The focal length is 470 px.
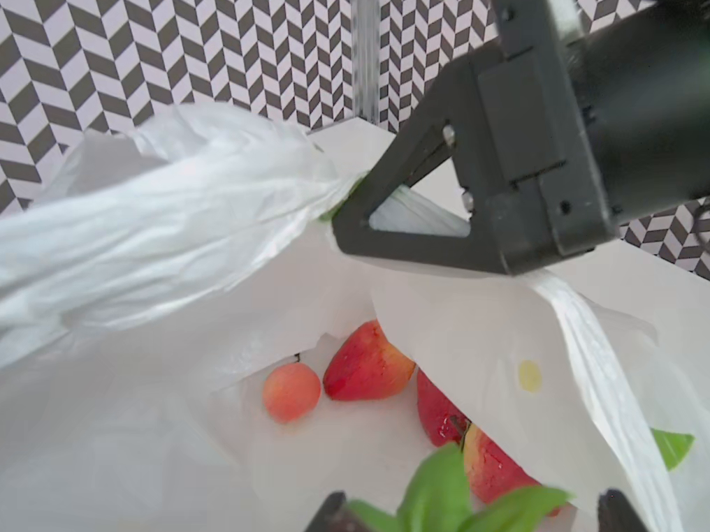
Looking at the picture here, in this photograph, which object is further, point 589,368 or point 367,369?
point 367,369

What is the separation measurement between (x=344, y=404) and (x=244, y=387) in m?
0.080

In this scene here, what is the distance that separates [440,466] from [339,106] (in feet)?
2.452

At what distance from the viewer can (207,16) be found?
1.924 feet

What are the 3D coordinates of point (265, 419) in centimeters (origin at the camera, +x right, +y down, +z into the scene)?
(-6.1, 10.7, 37.4)

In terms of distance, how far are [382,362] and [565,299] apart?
0.236 metres

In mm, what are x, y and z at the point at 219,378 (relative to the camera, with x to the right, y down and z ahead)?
(-101, 84, 404)

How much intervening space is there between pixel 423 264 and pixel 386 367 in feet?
0.711

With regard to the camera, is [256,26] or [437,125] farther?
[256,26]

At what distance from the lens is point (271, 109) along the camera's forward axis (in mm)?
703

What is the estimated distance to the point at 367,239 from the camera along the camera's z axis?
170 millimetres

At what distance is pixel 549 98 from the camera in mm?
103

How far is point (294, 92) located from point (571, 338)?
0.656 metres

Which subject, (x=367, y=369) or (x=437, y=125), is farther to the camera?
(x=367, y=369)

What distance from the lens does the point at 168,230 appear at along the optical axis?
0.357 feet

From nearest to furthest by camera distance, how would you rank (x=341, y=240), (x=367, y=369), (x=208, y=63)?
(x=341, y=240) → (x=367, y=369) → (x=208, y=63)

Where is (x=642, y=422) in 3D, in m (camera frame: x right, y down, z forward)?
(0.083, 0.043, 0.124)

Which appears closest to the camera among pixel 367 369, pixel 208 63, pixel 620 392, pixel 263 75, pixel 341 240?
pixel 620 392

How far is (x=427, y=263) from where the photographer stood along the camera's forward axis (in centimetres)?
15.2

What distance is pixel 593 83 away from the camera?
0.112m

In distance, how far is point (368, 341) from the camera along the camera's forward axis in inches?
14.25

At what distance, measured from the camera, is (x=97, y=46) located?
20.90 inches

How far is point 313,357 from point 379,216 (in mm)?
263
